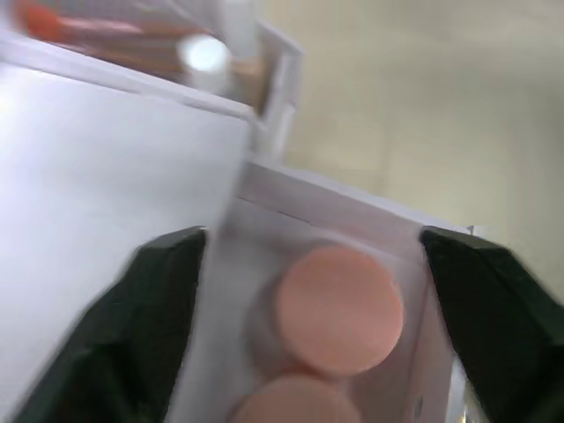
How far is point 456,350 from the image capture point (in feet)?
0.260

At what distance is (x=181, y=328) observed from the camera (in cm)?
7.7

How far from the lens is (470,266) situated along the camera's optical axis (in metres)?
0.075

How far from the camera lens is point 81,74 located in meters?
0.163

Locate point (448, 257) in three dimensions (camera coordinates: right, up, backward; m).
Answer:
(0.041, -0.012, -0.084)

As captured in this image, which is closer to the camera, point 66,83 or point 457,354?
point 457,354

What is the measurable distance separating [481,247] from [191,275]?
68 millimetres

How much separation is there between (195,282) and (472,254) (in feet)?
0.217

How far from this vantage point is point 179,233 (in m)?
0.091

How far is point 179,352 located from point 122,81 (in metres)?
0.134

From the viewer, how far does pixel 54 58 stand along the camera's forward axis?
6.30 inches

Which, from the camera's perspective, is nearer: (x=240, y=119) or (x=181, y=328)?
(x=181, y=328)

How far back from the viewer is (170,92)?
15.9cm

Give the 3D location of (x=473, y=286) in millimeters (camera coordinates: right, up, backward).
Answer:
(42, -17, -74)

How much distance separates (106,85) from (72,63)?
17 mm

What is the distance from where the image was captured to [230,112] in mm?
161

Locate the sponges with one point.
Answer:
[340,308]
